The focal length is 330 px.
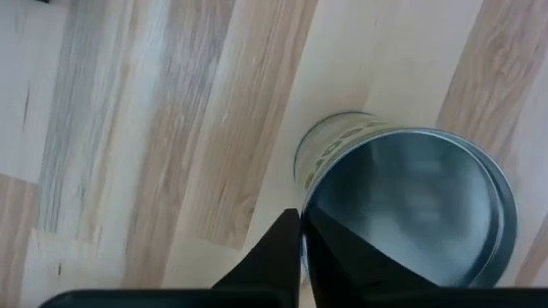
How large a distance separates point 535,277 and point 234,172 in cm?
21.4

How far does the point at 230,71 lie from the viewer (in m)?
0.192

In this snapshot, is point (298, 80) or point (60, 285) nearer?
point (298, 80)

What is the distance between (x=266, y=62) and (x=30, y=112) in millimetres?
143

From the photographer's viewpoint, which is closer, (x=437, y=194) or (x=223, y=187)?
(x=437, y=194)

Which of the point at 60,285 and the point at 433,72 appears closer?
the point at 433,72

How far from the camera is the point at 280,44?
190 mm

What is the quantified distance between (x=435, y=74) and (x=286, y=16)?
0.093 metres

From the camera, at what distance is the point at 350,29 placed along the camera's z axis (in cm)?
18.9

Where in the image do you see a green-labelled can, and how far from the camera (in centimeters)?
[406,208], 13.2 centimeters

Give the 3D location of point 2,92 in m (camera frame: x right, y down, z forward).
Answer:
(-0.158, -0.036, 0.191)

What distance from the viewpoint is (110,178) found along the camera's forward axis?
20.2 centimetres

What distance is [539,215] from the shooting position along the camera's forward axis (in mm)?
211

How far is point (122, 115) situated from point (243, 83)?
74mm

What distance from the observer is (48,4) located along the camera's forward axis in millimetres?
183

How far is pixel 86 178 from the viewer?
201 millimetres

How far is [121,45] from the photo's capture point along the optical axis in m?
0.188

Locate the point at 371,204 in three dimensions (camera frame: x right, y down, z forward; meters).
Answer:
(0.039, 0.020, 0.132)
